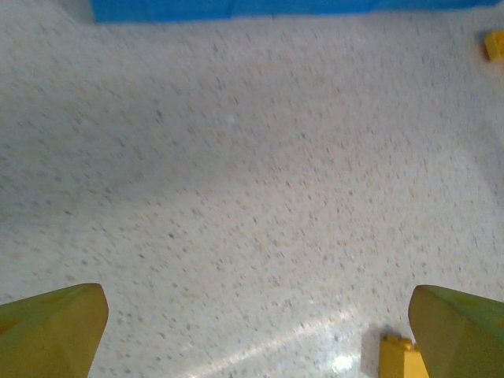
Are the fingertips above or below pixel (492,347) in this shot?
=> above
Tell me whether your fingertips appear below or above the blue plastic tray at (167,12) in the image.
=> below
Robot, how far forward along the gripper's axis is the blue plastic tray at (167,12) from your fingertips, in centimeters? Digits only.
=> 21.7
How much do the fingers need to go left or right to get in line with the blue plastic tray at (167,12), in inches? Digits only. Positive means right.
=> -2.9
